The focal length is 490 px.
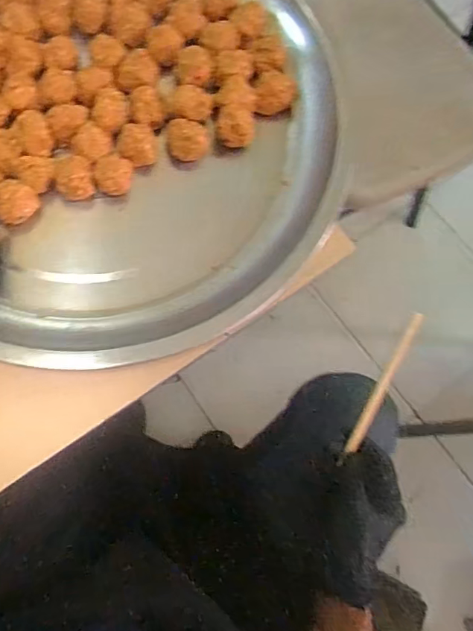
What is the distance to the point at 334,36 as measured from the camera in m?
1.21

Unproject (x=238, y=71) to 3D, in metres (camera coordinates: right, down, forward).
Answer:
(-0.002, -0.231, 0.452)

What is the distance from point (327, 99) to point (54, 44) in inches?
10.25

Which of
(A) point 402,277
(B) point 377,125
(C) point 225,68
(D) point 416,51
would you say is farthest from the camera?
(A) point 402,277

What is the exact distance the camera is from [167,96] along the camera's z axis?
44.4 cm

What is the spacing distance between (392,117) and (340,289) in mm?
768

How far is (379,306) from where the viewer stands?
1732mm

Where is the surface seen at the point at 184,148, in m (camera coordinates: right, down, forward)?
(-0.052, -0.157, 0.441)

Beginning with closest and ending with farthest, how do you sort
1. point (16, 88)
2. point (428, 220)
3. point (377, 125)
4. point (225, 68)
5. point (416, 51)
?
point (16, 88) → point (225, 68) → point (416, 51) → point (377, 125) → point (428, 220)

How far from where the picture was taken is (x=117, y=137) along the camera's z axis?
0.42m

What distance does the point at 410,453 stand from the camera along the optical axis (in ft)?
4.17

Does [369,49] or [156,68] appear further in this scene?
[369,49]

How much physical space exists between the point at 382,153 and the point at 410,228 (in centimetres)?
31.3

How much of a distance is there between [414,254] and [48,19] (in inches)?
48.72

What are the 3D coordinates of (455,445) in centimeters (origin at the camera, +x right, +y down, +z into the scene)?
(42.8, 25.6, 115.1)

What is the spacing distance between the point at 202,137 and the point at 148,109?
5.6cm

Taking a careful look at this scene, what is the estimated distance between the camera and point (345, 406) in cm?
67.7

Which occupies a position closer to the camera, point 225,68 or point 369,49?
point 225,68

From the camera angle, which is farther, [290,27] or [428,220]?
[428,220]

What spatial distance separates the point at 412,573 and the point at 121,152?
3.650 feet

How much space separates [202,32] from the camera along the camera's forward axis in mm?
476

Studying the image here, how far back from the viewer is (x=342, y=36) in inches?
47.14

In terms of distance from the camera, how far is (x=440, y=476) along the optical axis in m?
1.23
